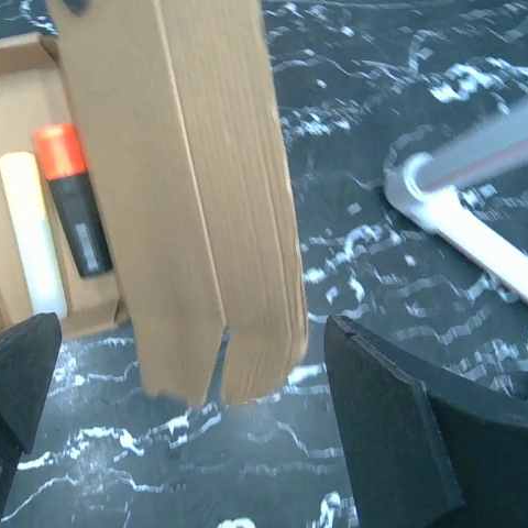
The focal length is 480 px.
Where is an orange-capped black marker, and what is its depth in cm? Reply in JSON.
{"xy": [62, 160], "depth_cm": 32.1}
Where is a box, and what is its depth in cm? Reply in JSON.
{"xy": [155, 74], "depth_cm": 21.0}
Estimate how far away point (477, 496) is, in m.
0.066
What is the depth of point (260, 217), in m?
0.193
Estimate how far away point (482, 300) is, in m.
0.373
